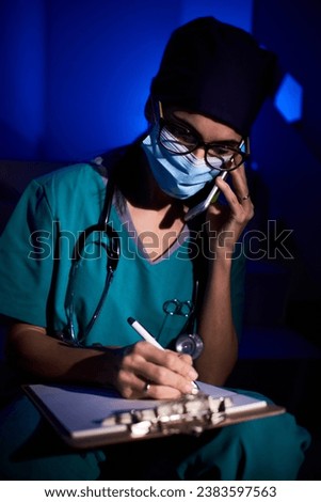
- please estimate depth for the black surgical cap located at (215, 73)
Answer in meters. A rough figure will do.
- The camera is 1.27 m from the black surgical cap located at (215, 73).
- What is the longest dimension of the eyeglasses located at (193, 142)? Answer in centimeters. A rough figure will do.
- I'd say 14 cm.
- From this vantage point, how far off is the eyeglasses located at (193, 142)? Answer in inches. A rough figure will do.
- I'd say 51 in.
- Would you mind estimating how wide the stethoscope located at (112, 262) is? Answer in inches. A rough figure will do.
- It measures about 8 in.
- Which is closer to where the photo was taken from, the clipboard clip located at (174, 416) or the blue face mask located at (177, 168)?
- Pretty sure it's the clipboard clip.
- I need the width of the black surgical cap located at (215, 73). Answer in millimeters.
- Close to 174 mm.
